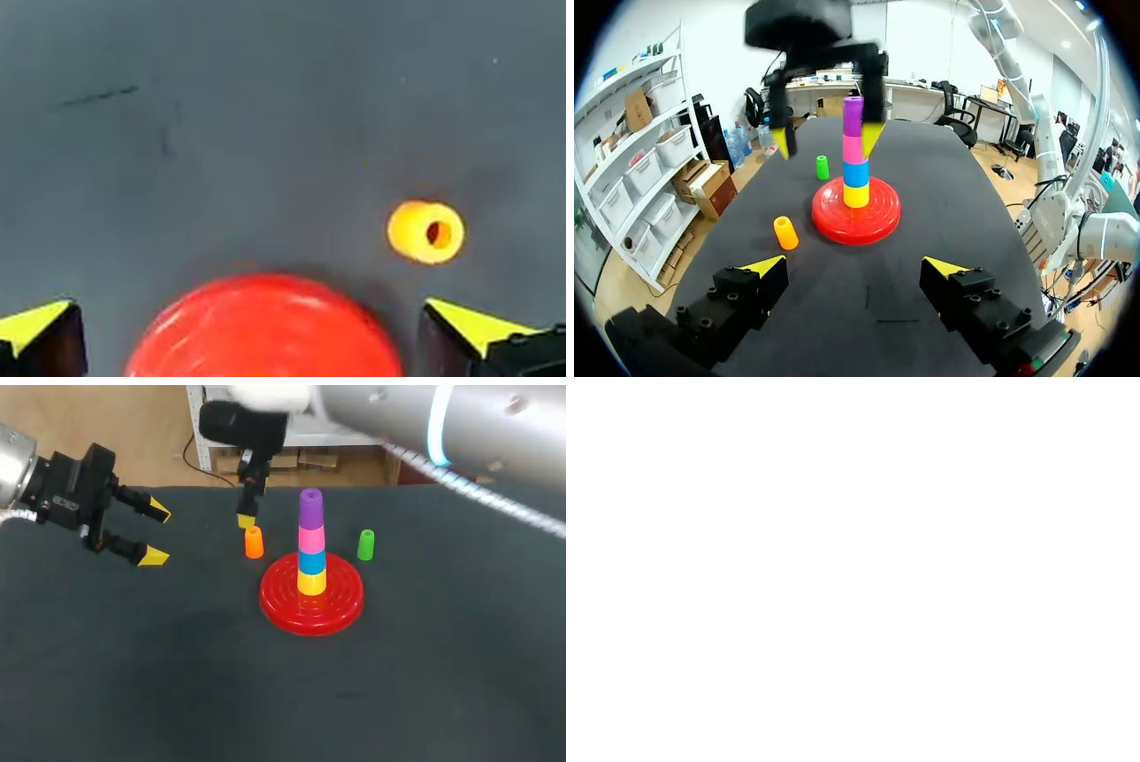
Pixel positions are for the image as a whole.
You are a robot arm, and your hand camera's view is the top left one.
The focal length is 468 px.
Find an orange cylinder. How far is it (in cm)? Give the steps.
Position in the image: (428, 227)
Opposite edges: (426, 201), (426, 264)
Apparent size = 264 - 201 = 63 px
True size ≈ 3.0 cm
Depth = focal length × true size / apparent size = 468 × 3.0 / 63 = 22.3 cm
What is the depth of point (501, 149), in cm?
25.8
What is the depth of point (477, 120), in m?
0.262
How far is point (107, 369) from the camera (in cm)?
26.5
